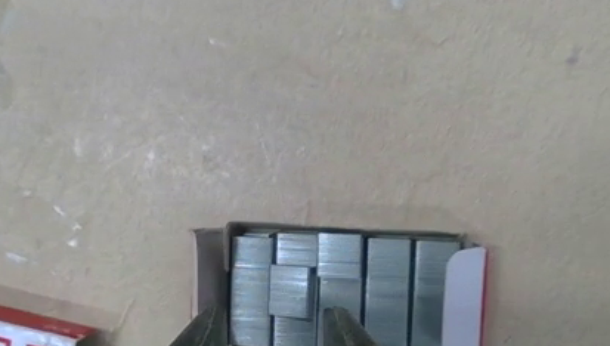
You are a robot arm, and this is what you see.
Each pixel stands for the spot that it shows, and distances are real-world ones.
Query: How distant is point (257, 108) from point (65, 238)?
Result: 0.074 metres
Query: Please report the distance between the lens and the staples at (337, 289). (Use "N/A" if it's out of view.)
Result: 0.183 metres
